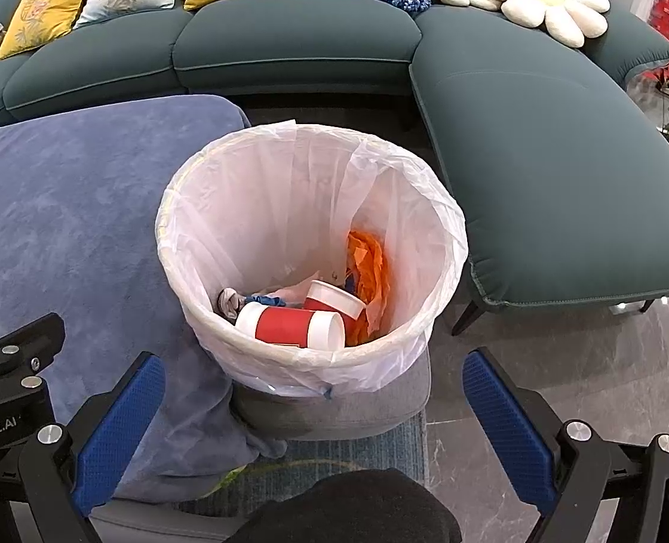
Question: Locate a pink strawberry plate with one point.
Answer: I can't find the pink strawberry plate in this picture.

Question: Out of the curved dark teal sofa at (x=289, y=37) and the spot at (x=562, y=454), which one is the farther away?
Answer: The curved dark teal sofa at (x=289, y=37) sits farther back.

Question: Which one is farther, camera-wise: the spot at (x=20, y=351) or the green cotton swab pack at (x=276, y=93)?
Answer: I don't see the green cotton swab pack anywhere in the frame.

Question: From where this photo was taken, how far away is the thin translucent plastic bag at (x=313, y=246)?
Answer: The depth is 18.9 inches.

